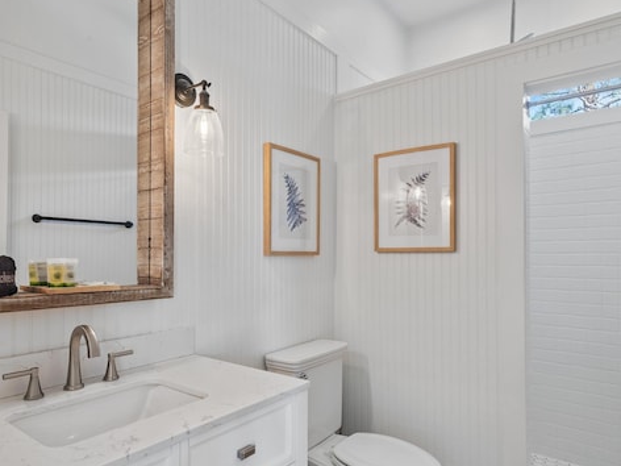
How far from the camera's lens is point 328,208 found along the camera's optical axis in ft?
7.60

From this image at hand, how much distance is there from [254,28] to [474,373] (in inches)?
70.6

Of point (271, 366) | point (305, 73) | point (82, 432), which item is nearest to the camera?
point (82, 432)

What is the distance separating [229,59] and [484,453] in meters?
1.98

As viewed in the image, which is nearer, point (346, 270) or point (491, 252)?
point (491, 252)

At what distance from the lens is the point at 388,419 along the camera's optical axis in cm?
215

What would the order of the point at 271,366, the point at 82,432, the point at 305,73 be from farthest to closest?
the point at 305,73
the point at 271,366
the point at 82,432

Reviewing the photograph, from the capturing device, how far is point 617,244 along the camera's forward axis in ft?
8.02

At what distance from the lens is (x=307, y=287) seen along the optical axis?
2.15m

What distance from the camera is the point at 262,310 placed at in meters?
1.88

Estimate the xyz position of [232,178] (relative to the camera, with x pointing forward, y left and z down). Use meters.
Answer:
(1.75, 0.32, -0.22)

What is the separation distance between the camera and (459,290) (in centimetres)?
197

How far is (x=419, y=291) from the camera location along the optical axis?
2.08 m

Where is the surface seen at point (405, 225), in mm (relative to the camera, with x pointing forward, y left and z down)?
(2124, -463, -34)

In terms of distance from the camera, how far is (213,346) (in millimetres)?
1641

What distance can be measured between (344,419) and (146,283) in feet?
4.65

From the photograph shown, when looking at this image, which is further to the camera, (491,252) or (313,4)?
(313,4)

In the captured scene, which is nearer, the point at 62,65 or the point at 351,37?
the point at 62,65

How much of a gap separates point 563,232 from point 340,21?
1796mm

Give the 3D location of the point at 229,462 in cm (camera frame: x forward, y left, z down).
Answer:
(100, 19, 54)

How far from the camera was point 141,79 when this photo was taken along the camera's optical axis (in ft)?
4.71

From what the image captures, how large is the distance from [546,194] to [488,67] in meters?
1.12

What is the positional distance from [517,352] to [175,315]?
138 cm
